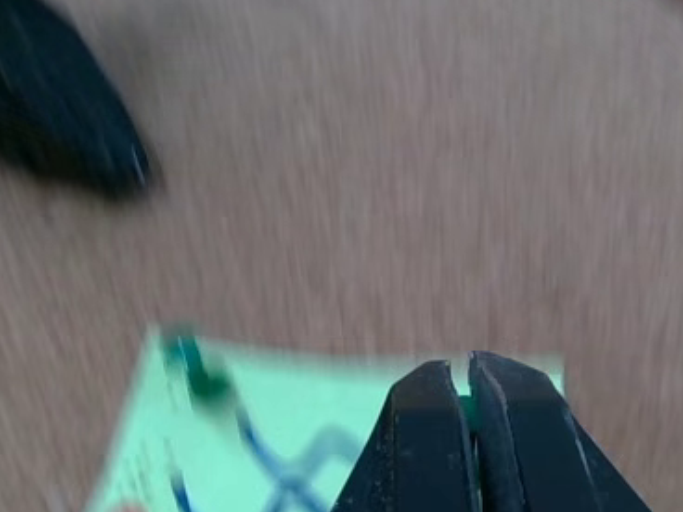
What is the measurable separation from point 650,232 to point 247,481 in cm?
9.6

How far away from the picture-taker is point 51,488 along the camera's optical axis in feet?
0.391

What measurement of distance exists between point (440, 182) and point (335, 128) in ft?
0.101

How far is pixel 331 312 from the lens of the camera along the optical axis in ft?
0.462

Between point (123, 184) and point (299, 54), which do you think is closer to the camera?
point (123, 184)

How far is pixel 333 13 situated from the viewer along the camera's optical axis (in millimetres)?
213

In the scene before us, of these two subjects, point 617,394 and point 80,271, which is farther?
point 80,271

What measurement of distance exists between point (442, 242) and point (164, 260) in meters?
0.057

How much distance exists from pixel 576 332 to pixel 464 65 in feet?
0.287

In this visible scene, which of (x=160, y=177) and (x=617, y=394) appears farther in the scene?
(x=160, y=177)

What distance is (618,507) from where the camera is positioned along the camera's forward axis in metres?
0.065

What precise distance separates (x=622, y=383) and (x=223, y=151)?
10.2 cm

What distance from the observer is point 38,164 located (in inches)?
6.53

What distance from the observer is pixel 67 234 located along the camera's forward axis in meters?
0.158

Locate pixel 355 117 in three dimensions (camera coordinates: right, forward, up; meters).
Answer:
(0.004, 0.180, 0.033)

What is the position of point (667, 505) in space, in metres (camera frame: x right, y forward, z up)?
(0.052, 0.111, -0.040)

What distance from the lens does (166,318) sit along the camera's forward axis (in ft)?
0.466

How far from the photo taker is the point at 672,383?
12.6 cm

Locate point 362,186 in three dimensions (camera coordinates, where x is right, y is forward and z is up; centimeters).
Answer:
(0.5, 16.4, 1.5)

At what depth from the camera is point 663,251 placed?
0.147 m

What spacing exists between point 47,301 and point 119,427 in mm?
34

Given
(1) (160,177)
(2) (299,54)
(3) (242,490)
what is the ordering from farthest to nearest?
(2) (299,54) → (1) (160,177) → (3) (242,490)

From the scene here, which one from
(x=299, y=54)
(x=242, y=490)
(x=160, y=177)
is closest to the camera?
(x=242, y=490)
